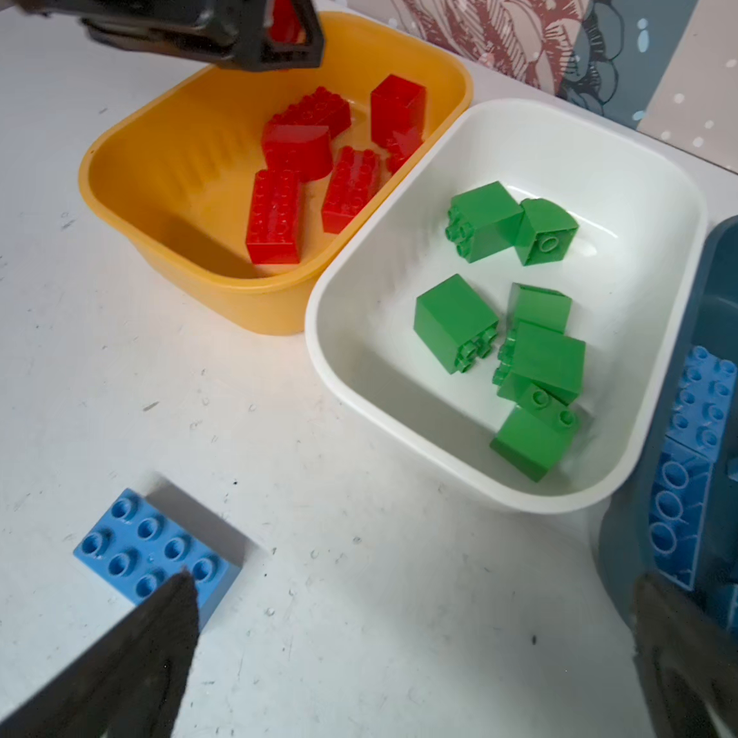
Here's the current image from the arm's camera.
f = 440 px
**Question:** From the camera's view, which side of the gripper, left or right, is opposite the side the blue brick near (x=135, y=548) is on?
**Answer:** right

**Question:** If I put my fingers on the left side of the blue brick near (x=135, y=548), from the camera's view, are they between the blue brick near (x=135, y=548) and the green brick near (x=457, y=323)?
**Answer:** no

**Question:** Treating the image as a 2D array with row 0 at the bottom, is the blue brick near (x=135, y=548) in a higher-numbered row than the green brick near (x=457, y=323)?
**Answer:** no

